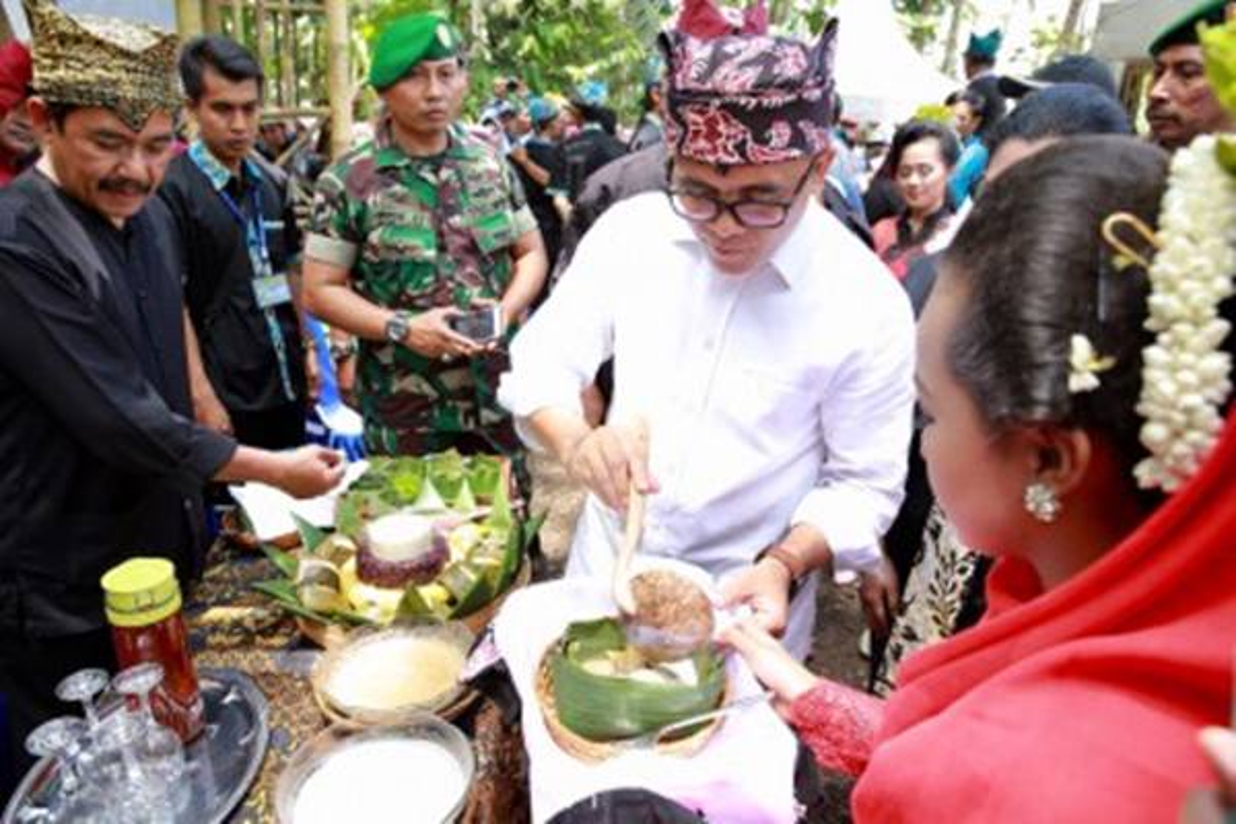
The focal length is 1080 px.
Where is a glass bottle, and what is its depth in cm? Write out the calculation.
Pixel: (155, 637)
Edges: (126, 561), (192, 738)
Size in the image = √((192 - 126)² + (738 - 561)²) = 189 px
True size ≈ 24.6 cm
Distance = focal length · true size / size in the image = 1080 · 24.6 / 189 = 140.6 cm
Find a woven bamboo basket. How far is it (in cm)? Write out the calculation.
Pixel: (604, 746)
Edges: (542, 711), (705, 744)
Size in the image = √((705 - 542)² + (744 - 711)²) = 166 px
True size ≈ 19.7 cm
Distance = focal length · true size / size in the image = 1080 · 19.7 / 166 = 128.2 cm
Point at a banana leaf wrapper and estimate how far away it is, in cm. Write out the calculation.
Pixel: (619, 693)
Edges: (551, 674), (719, 701)
Size in the image = √((719 - 551)² + (701 - 674)²) = 170 px
True size ≈ 20.4 cm
Distance = focal length · true size / size in the image = 1080 · 20.4 / 170 = 129.6 cm
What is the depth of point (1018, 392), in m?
0.963
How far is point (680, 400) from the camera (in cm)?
169.3
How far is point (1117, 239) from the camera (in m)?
0.910
